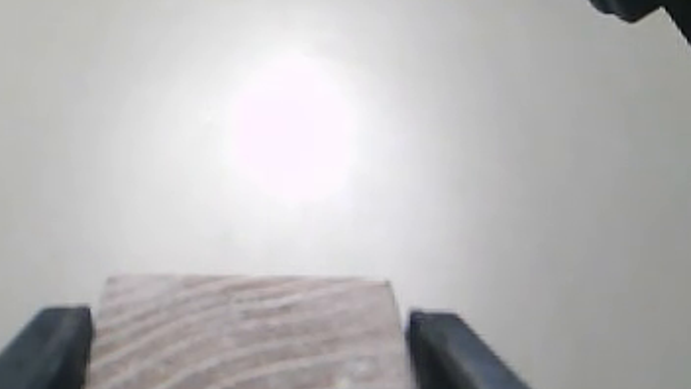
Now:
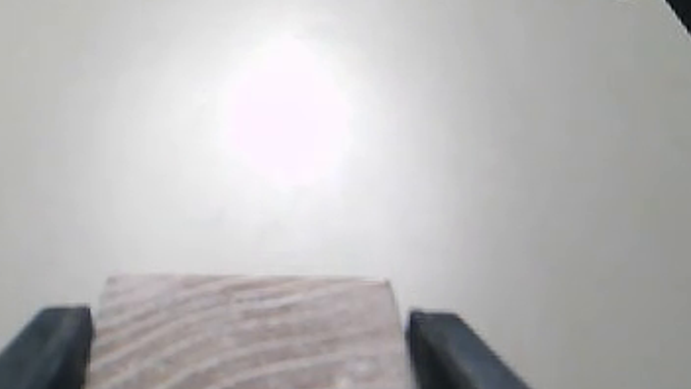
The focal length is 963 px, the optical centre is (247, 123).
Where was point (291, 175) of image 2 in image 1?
[298, 193]
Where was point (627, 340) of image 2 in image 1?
[634, 363]
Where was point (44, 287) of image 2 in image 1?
[51, 303]
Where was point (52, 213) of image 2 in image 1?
[59, 228]
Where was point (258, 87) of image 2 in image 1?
[265, 104]
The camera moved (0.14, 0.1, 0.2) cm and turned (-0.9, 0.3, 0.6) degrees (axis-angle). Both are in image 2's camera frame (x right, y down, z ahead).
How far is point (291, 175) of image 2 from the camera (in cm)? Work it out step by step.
In image 1: (298, 193)
Lens distortion: small
Without the rotation = (298, 193) rotated by (0.9, -0.3, -0.6) degrees = (294, 177)
Parallax in x = 294 - 291 = 3 px, too small to triangulate
Estimated depth ≈ 55.3 cm
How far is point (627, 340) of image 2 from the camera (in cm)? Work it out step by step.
In image 1: (634, 363)
Lens distortion: small
Without the rotation = (634, 363) rotated by (0.9, -0.3, -0.6) degrees = (629, 343)
Parallax in y = 343 - 340 = 3 px, too small to triangulate
Estimated depth ≈ 45.9 cm
